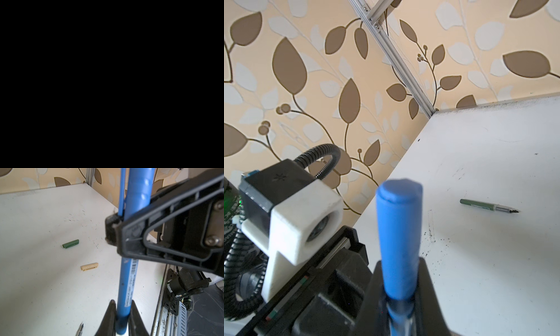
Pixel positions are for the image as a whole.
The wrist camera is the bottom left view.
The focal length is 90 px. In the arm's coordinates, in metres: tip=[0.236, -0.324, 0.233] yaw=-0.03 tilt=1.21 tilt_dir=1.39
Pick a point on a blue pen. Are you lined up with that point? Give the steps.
Blue pen: pixel (124, 284)
Going straight down, the gripper lands at: (90, 326)
Gap right in the image ≈ -0.014 m, after correcting for the viewing angle (in raw pixels, the point is right of the landing spot)
Gap up in the image ≈ 0.004 m
Image right, in the arm's axes = (cos(yaw), sin(yaw)) = (cos(-0.03), sin(-0.03)) = (1.000, -0.030)
Image up, in the arm's axes = (-sin(yaw), cos(yaw)) = (0.030, 1.000)
Move = gap right * image right + gap up * image up = -0.014 * (1.000, -0.030) + 0.004 * (0.030, 1.000) = (-0.014, 0.004) m
New position = tip + move = (0.236, -0.324) + (-0.014, 0.004) = (0.222, -0.320) m
Distance to move = sqrt((-0.014)^2 + 0.004^2) = 0.015 m
Lined up (within 0.02 m)? 0.015 < 0.02, so yes
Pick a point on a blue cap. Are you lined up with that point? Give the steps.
Blue cap: pixel (138, 189)
Going straight down, the gripper lands at: (90, 326)
Gap right in the image ≈ -0.026 m, after correcting for the viewing angle (in raw pixels, the point is right of the landing spot)
Gap up in the image ≈ 0.026 m
Image right, in the arm's axes = (cos(yaw), sin(yaw)) = (cos(-0.03), sin(-0.03)) = (1.000, -0.030)
Image up, in the arm's axes = (-sin(yaw), cos(yaw)) = (0.030, 1.000)
Move = gap right * image right + gap up * image up = -0.026 * (1.000, -0.030) + 0.026 * (0.030, 1.000) = (-0.025, 0.027) m
New position = tip + move = (0.236, -0.324) + (-0.025, 0.027) = (0.211, -0.297) m
Distance to move = sqrt((-0.025)^2 + 0.027^2) = 0.037 m
Lined up (within 0.02 m)? 0.037 >= 0.02, so no
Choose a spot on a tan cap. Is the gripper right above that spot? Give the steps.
Tan cap: pixel (89, 267)
Going straight down, the gripper lands at: (90, 326)
Gap right in the image ≈ -0.036 m
Gap up in the image ≈ 0.154 m
Image right, in the arm's axes = (cos(yaw), sin(yaw)) = (cos(-0.03), sin(-0.03)) = (1.000, -0.030)
Image up, in the arm's axes = (-sin(yaw), cos(yaw)) = (0.030, 1.000)
Move = gap right * image right + gap up * image up = -0.036 * (1.000, -0.030) + 0.154 * (0.030, 1.000) = (-0.031, 0.155) m
New position = tip + move = (0.236, -0.324) + (-0.031, 0.155) = (0.205, -0.169) m
Distance to move = sqrt((-0.031)^2 + 0.155^2) = 0.158 m
Lined up (within 0.02 m)? 0.158 >= 0.02, so no
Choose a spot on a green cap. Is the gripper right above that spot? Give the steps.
Green cap: pixel (70, 244)
Going straight down, the gripper lands at: (90, 326)
Gap right in the image ≈ -0.119 m
Gap up in the image ≈ 0.222 m
Image right, in the arm's axes = (cos(yaw), sin(yaw)) = (cos(-0.03), sin(-0.03)) = (1.000, -0.030)
Image up, in the arm's axes = (-sin(yaw), cos(yaw)) = (0.030, 1.000)
Move = gap right * image right + gap up * image up = -0.119 * (1.000, -0.030) + 0.222 * (0.030, 1.000) = (-0.112, 0.226) m
New position = tip + move = (0.236, -0.324) + (-0.112, 0.226) = (0.124, -0.098) m
Distance to move = sqrt((-0.112)^2 + 0.226^2) = 0.252 m
Lined up (within 0.02 m)? 0.252 >= 0.02, so no
